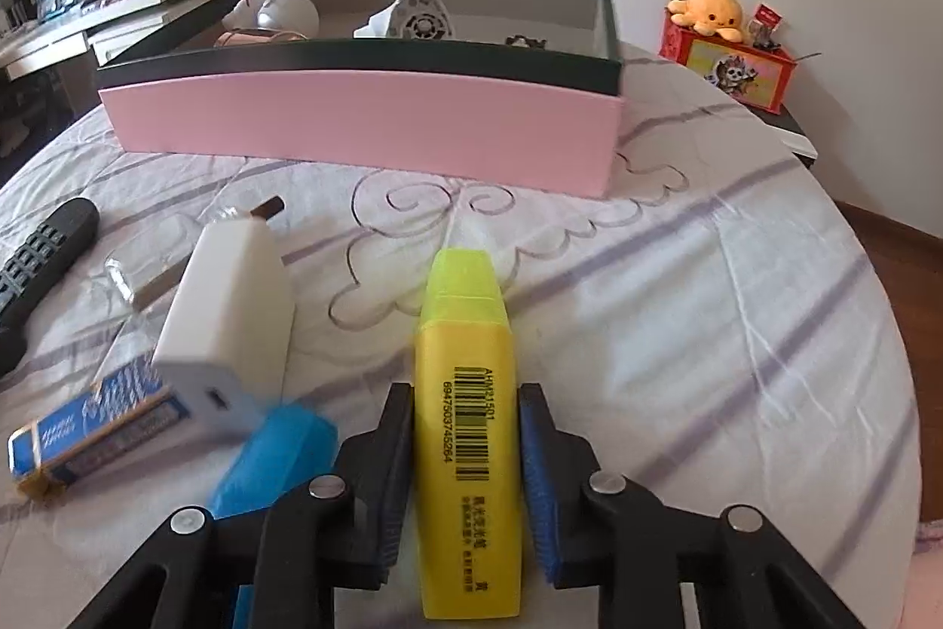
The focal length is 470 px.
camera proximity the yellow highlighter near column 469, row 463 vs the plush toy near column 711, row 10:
yellow highlighter
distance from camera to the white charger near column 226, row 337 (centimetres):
9.7
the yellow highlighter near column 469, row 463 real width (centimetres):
2.3
